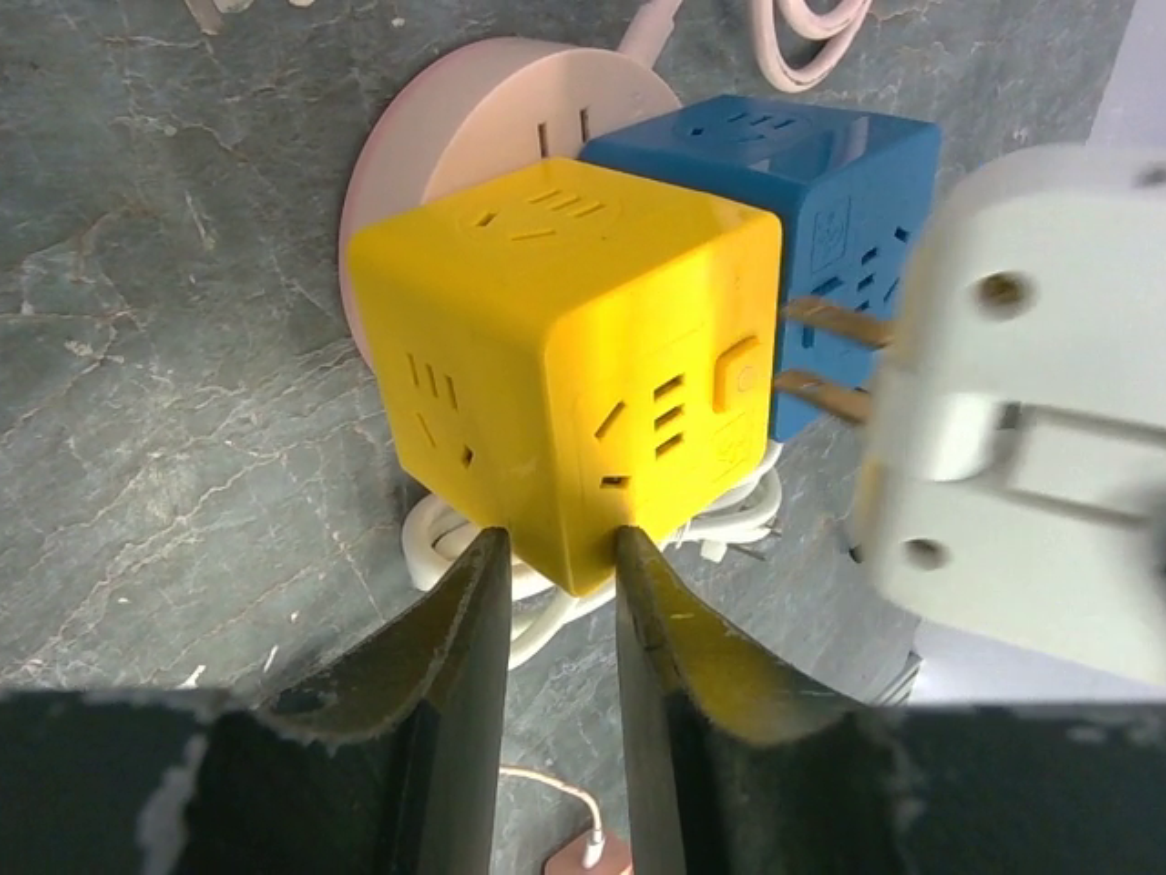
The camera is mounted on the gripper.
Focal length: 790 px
Camera-to-yellow cube range? Roughly is fine.
Answer:
12 cm
Does the yellow cube fit in 10 cm of space side to side? (yes/no)
Answer:
yes
